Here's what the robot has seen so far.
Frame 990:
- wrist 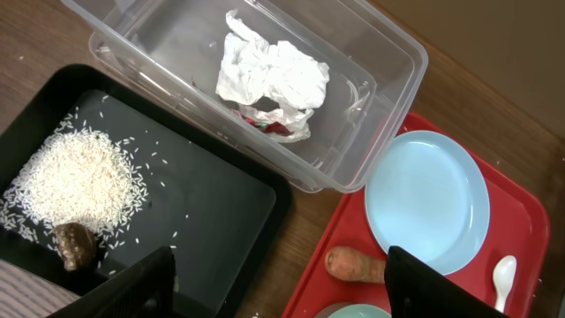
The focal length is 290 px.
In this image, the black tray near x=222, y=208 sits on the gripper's left.
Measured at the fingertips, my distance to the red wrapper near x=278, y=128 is 18.6 centimetres.
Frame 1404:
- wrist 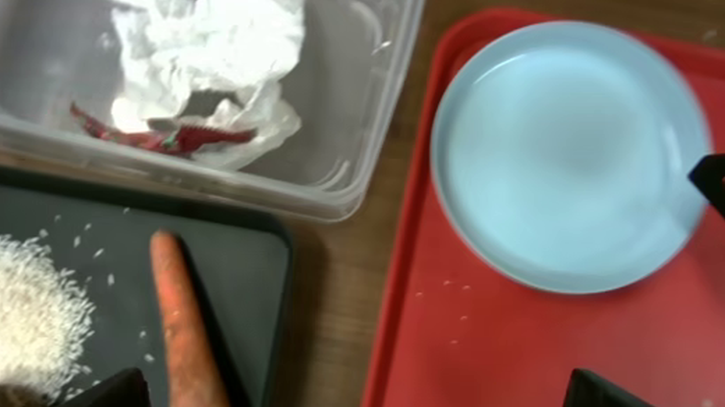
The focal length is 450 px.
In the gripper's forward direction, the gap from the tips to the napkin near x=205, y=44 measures 25.7 centimetres.
